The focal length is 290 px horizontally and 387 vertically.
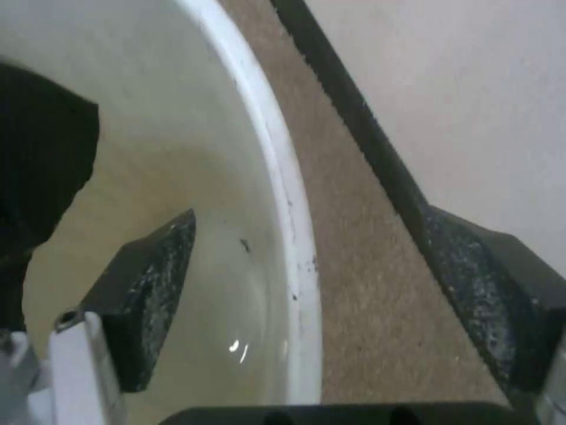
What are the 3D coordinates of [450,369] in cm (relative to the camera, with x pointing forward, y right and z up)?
(33.9, 19.9, -14.0)

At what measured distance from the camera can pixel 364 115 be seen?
35.7 cm

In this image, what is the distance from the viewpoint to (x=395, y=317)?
13.43 inches

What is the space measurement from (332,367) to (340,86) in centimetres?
26.1

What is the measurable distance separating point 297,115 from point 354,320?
0.213 metres

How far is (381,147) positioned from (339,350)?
7.45 inches

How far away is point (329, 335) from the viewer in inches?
13.24

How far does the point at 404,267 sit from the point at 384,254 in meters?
0.028

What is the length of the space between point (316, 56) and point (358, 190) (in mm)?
150

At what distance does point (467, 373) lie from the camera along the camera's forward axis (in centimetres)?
33.9

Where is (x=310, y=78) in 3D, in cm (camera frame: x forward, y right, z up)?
(39.7, 3.7, 13.9)

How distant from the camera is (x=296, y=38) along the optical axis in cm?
40.9

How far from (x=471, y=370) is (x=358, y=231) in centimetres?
18.3

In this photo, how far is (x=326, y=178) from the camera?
0.371 metres

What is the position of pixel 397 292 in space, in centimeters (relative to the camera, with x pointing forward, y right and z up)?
(34.6, 13.8, -7.3)

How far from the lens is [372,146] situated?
1.179 feet

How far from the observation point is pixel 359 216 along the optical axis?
0.359m

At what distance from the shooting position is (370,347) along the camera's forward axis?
0.334m
